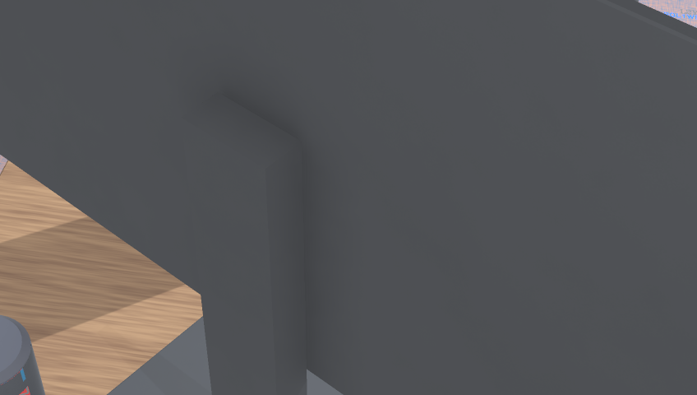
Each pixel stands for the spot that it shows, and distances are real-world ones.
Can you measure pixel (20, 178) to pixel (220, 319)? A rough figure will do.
Around 351 millimeters, point to point.

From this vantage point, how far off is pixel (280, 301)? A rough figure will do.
Close to 623 millimeters.

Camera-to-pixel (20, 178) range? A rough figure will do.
Maybe 951 millimeters.

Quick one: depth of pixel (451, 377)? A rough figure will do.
Maybe 592 millimeters.

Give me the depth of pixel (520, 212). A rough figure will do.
About 491 millimeters.

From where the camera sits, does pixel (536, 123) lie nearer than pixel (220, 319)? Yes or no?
yes

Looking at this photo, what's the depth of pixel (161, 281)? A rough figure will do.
875 millimeters or so.

